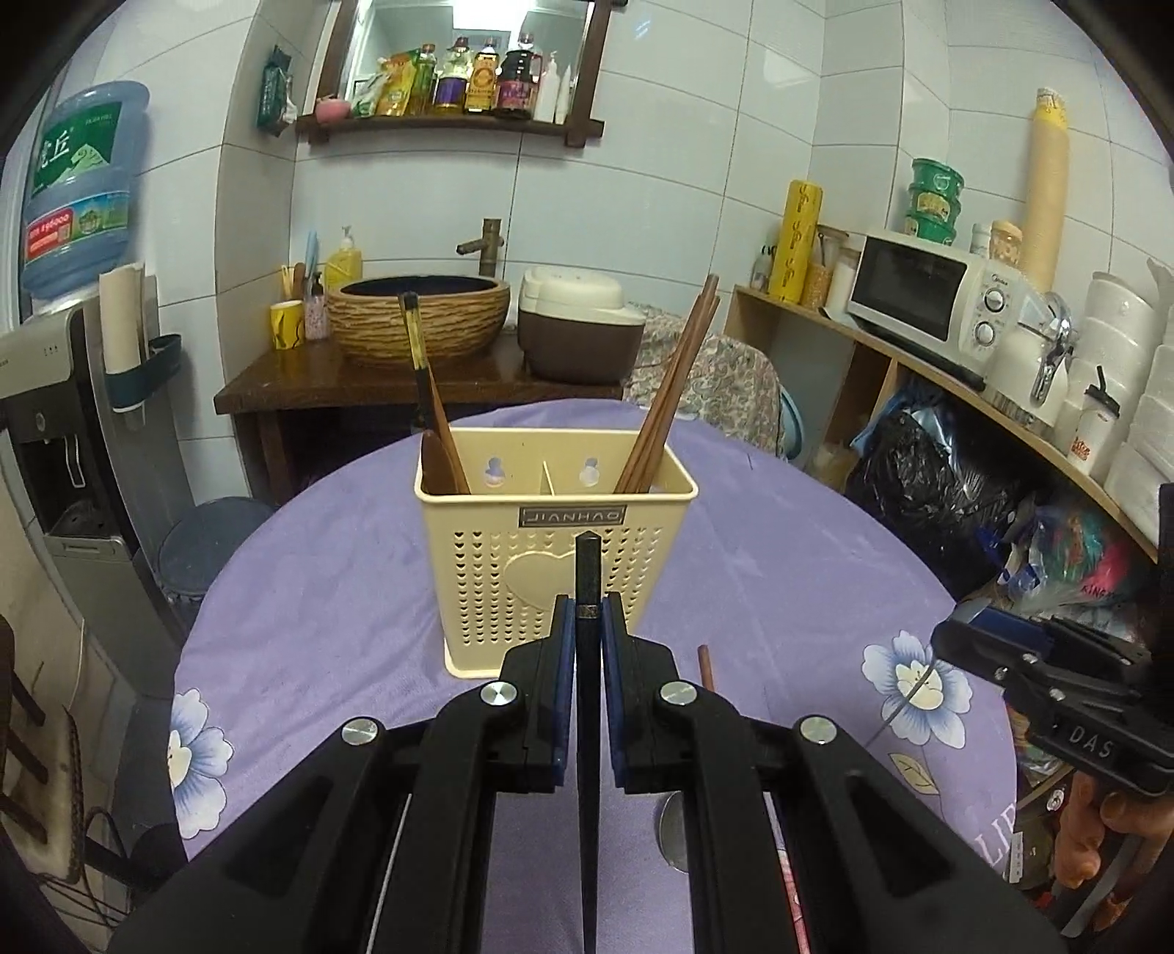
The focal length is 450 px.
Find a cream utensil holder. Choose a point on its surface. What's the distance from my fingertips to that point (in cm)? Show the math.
Where the fingertips would meet: pixel (587, 609), depth ≈ 13.1 cm
Cream utensil holder: pixel (555, 558), depth ≈ 22.9 cm
Ahead = object depth − fingertip depth = 22.9 − 13.1 = 9.8 cm
Right of the fingertips ≈ -1.7 cm
Down from the fingertips ≈ -0.1 cm
Distance = √(ahead² + right² + down²) = √(9.8² + (-1.7)² + (-0.1)²) = 9.9 cm
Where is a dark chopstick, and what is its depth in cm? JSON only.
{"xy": [588, 580], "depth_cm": 12.2}
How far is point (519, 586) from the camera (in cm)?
23.8
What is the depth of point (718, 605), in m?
0.373
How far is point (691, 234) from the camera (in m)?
1.111
